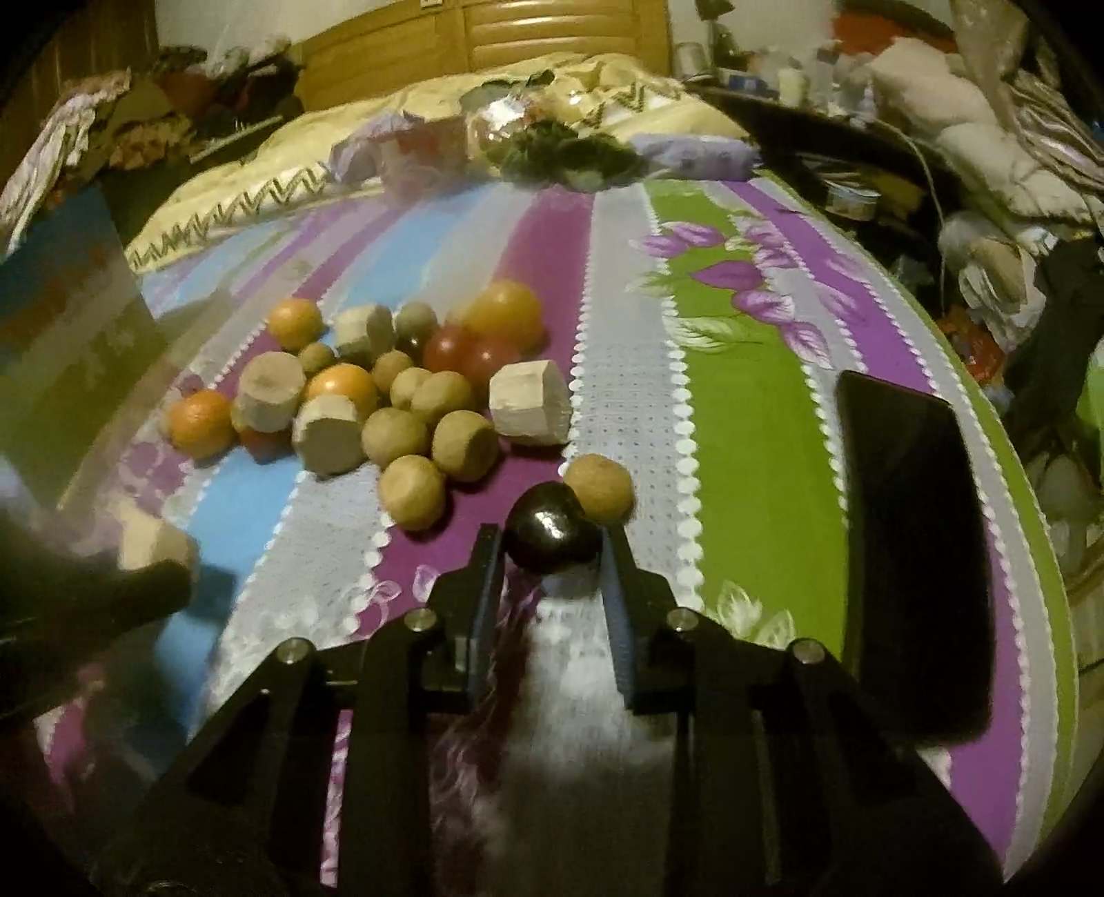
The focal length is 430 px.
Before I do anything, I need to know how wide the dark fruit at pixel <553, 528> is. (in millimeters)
My estimate is 25mm.
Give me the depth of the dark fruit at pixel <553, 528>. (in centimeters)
Roughly 11.6cm.
